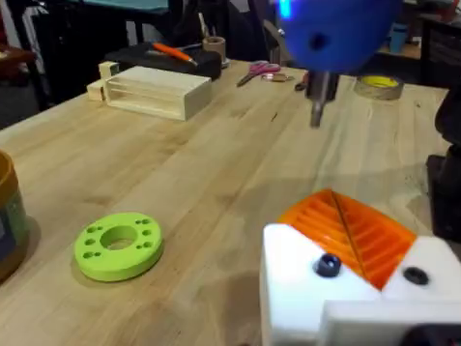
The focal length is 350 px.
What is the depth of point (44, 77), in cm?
257.8
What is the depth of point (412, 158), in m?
0.574
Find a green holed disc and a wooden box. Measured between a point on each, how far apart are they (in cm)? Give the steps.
Green holed disc: pixel (118, 245), depth ≈ 38.5 cm
Wooden box: pixel (152, 91), depth ≈ 68.4 cm
Offset across the image ≈ 24.4 cm
Depth offset = 68.4 - 38.5 = 29.9 cm
Distance = √(offset across the image² + depth offset²) = √(24.4² + 29.9²) = 38.6 cm
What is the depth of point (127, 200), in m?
0.456
